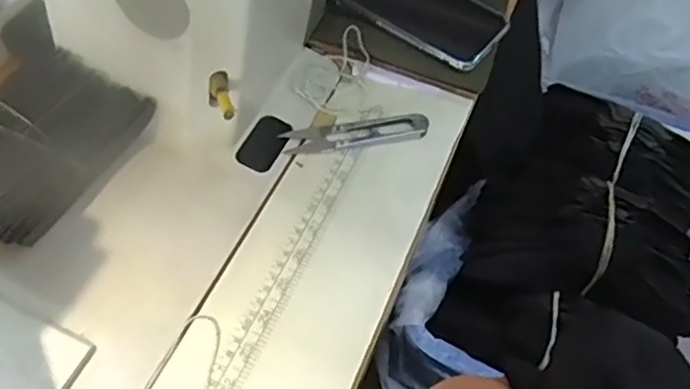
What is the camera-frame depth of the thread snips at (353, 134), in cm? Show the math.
Opposite edges: (281, 137), (427, 118)
Actual size across the line of sight: about 11.8 cm
Apparent size = sqrt((427 - 281)^2 + (137 - 118)^2) = 147 px
Focal length: about 620 px
Distance = focal length * actual size / apparent size = 620 * 11.8 / 147 = 49.8 cm
